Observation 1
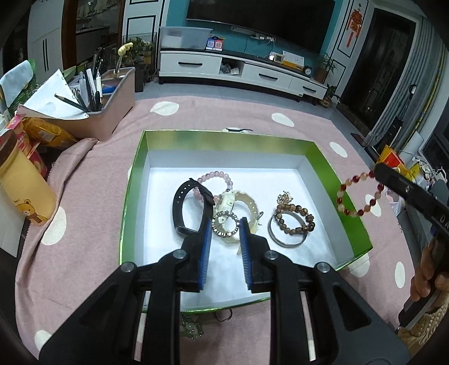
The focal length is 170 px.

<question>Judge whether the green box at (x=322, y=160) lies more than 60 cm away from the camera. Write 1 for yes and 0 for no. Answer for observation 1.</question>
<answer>0</answer>
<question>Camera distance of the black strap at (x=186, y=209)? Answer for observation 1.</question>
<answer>roughly 22.5 cm</answer>
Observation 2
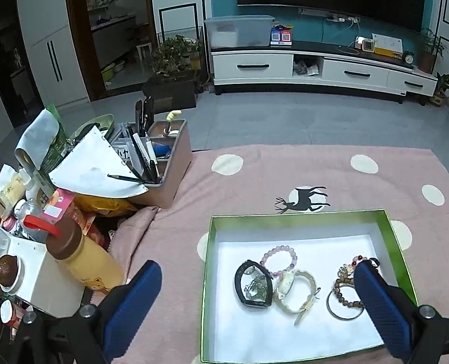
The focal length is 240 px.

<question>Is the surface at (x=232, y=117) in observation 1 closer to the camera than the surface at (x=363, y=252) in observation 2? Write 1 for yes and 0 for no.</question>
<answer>0</answer>
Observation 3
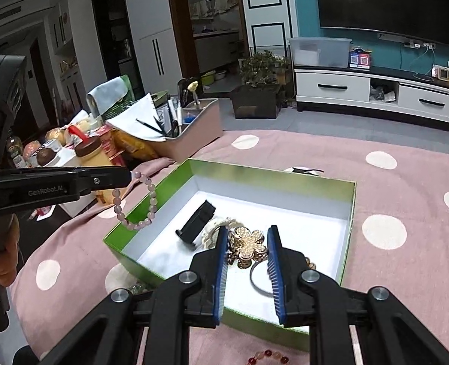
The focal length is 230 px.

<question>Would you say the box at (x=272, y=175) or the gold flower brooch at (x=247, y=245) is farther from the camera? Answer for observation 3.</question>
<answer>the box</answer>
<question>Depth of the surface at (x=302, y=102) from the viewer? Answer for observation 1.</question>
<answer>roughly 198.5 cm</answer>
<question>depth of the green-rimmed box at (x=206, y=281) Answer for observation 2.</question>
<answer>roughly 28.1 cm</answer>
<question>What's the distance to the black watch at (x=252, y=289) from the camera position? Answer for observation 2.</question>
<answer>roughly 32.8 cm</answer>
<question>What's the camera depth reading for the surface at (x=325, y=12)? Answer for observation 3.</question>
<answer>roughly 138.3 cm</answer>
